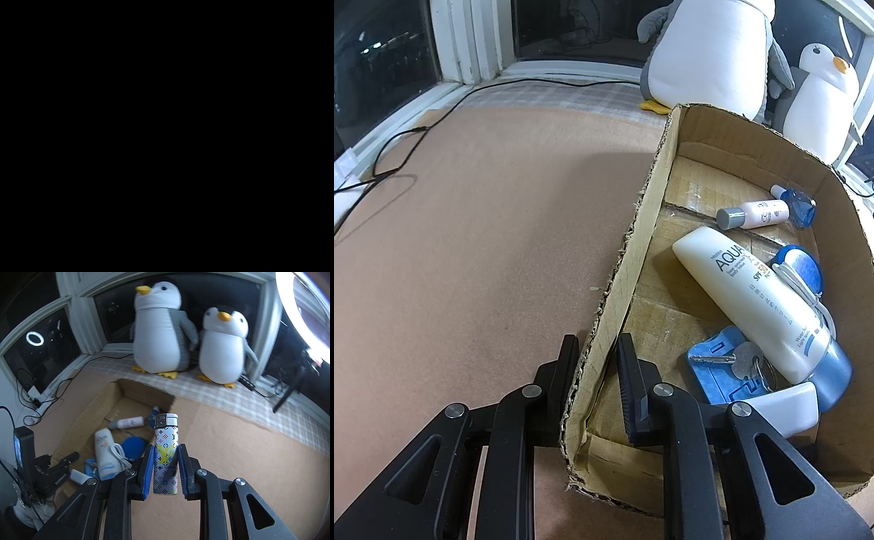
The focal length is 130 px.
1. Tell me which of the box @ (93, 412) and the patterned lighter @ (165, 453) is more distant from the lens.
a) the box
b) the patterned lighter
a
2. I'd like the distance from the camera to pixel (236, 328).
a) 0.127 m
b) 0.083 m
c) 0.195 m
c
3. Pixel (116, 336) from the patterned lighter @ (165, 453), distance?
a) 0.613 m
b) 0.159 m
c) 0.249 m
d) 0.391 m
a
